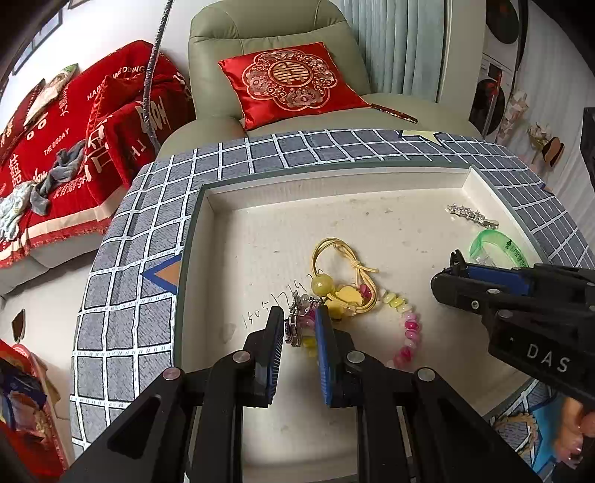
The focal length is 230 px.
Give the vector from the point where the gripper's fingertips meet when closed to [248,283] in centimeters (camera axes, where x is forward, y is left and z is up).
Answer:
(2.7, 3.6, 1.4)

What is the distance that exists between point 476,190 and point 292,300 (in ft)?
0.782

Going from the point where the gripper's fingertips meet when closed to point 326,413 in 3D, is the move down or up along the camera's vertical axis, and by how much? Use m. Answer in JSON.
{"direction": "down", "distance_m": 0.054}

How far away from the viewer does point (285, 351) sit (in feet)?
0.418

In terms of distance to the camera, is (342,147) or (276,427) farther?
(342,147)

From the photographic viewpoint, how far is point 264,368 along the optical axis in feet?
0.230

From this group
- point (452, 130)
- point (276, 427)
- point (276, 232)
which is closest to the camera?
point (276, 427)

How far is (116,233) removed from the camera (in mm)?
202

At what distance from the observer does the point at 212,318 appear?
0.140m

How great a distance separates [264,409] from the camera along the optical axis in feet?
0.351

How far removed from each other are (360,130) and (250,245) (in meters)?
0.269

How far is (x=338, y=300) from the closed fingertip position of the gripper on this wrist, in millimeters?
24

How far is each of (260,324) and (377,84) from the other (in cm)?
123.6

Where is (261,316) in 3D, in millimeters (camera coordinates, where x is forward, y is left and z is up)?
(142, 25, -40)

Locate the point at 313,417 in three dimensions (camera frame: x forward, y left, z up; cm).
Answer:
(10.4, -0.7, -9.1)

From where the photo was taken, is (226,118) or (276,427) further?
(226,118)

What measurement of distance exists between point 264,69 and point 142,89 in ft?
2.100

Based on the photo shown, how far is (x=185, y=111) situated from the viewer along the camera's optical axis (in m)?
0.906

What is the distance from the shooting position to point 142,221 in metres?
0.216

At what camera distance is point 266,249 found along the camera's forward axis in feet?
0.573

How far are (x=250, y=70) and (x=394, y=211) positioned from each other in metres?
0.731

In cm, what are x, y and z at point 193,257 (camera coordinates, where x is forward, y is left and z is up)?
(14.3, 7.2, -0.2)

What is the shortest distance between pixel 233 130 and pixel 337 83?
39.6cm

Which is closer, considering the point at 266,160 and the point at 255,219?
the point at 255,219

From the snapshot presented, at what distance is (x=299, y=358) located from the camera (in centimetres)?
12.4

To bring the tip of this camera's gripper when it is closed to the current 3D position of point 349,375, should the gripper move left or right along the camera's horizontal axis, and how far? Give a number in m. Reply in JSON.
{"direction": "right", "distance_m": 0.017}

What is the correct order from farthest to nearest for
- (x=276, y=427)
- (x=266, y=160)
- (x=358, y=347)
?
(x=266, y=160) > (x=358, y=347) > (x=276, y=427)
